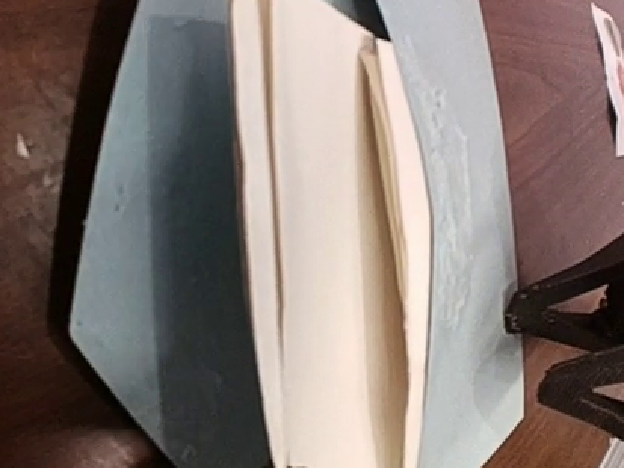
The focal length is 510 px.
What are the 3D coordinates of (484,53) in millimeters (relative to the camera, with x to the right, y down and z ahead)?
(69, -71, 185)

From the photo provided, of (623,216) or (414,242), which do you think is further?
(623,216)

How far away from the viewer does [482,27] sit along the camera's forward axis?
187 millimetres

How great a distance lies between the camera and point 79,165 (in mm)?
88

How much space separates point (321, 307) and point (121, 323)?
0.044 m

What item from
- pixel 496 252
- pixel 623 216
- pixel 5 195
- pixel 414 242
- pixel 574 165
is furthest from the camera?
pixel 623 216

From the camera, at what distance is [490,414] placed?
7.36 inches

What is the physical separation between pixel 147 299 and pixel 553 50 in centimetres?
24.7

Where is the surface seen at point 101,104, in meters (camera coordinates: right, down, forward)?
(-0.040, -0.025, 0.090)

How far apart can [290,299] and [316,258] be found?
0.43 inches

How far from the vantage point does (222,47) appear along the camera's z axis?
10.7cm

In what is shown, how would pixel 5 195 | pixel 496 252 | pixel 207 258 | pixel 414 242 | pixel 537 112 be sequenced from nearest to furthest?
pixel 5 195, pixel 207 258, pixel 414 242, pixel 496 252, pixel 537 112

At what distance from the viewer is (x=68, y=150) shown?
8.6 cm

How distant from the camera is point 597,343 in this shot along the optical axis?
0.661 ft

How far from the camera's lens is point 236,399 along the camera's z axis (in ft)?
0.358

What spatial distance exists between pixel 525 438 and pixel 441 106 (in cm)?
16.0

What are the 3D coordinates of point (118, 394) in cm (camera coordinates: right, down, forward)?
(-3.7, 3.2, 9.1)

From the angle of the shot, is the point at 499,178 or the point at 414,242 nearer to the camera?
the point at 414,242

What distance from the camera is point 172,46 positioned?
9.9 cm

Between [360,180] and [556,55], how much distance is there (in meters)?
0.196

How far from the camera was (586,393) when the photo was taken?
15.3 cm

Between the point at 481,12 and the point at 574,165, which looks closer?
the point at 481,12

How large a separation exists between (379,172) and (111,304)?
7.1cm
